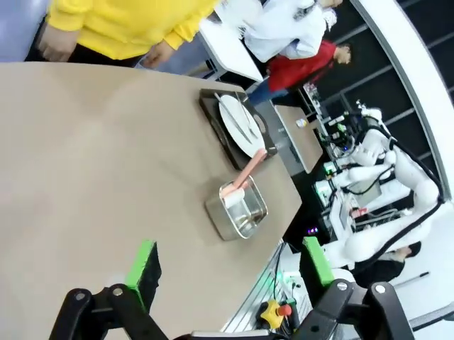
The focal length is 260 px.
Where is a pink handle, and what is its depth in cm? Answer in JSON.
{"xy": [260, 154], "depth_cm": 55.1}
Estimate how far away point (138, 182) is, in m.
0.441
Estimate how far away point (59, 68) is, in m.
0.377
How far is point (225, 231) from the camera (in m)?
0.545
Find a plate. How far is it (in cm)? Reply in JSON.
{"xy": [234, 105], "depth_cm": 89.2}
